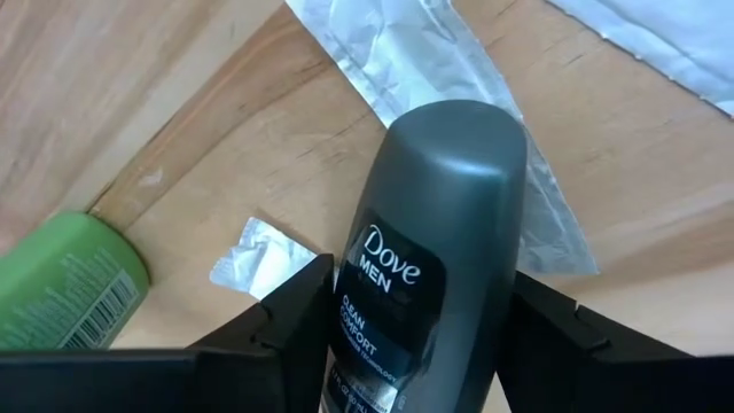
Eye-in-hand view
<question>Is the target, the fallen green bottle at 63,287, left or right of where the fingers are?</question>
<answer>left</answer>
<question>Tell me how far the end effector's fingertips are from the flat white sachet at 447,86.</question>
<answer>about 58 millimetres</answer>
